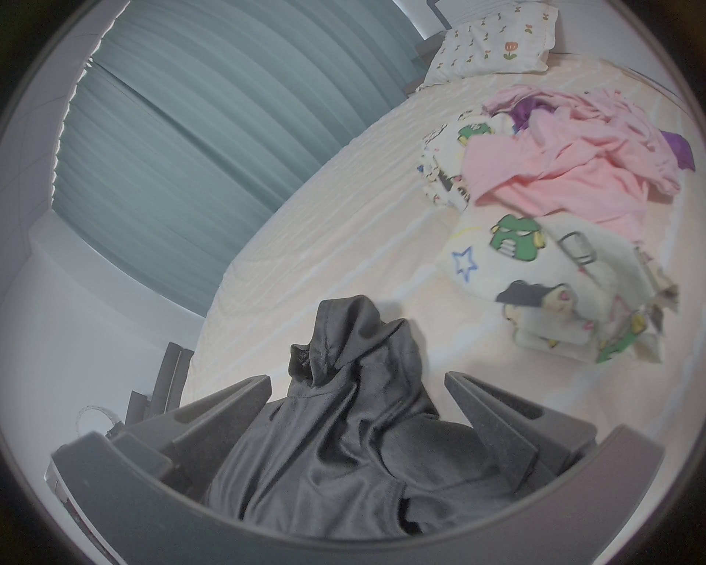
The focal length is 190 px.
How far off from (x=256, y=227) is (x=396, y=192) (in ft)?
4.729

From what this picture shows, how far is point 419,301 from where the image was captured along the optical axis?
17.8cm

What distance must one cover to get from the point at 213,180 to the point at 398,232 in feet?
4.955

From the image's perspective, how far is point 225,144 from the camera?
3.101ft

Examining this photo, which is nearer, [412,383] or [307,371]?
[412,383]

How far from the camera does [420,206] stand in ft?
0.805

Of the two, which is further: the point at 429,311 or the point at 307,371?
the point at 307,371

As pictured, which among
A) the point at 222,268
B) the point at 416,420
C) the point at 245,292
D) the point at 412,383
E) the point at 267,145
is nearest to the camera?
the point at 416,420

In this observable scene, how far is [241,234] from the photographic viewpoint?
1435mm

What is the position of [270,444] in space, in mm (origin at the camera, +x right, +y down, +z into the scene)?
(-100, 195, 177)

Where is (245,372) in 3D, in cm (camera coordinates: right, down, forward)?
(-20.9, 17.5, 32.2)

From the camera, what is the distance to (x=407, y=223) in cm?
24.4

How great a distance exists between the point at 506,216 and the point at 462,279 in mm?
65

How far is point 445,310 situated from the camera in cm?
15.6

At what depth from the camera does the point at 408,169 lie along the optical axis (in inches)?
12.57

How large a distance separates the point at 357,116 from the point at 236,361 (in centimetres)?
144.2

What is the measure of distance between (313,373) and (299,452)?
9.3 centimetres

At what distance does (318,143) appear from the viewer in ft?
3.550

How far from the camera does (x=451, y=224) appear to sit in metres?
0.196

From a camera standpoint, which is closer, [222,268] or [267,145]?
[267,145]

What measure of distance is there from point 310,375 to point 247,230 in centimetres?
156.6

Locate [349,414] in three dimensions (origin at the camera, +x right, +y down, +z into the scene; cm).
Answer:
(-0.3, 11.6, 14.9)

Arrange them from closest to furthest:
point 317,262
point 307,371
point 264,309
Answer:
point 307,371
point 317,262
point 264,309
